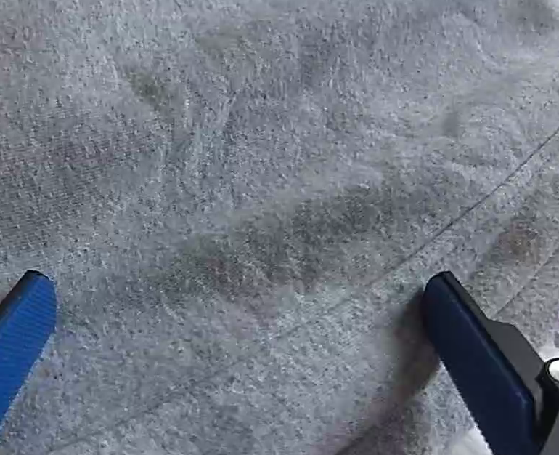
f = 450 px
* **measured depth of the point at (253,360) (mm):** 105
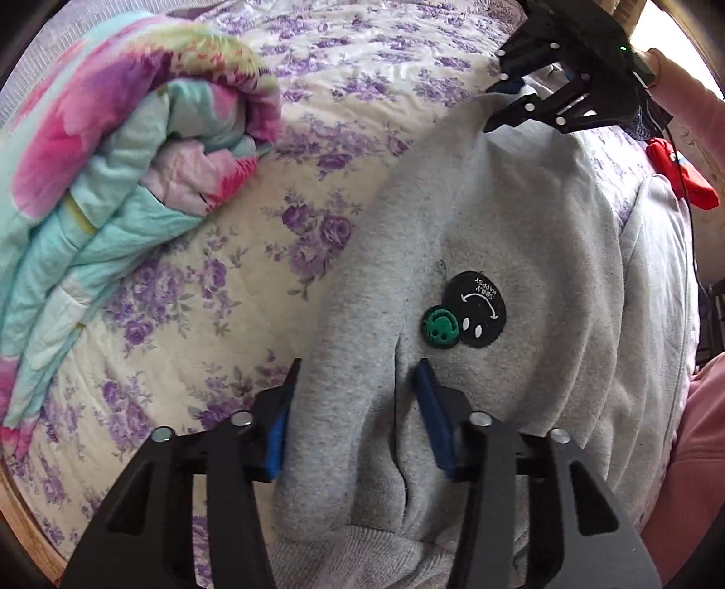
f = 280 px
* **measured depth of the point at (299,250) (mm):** 141
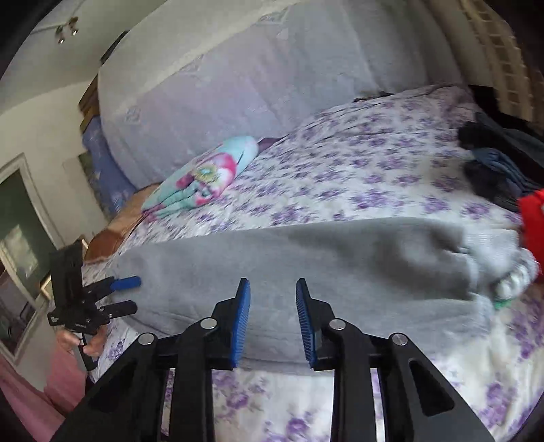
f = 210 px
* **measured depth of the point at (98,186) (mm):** 1287
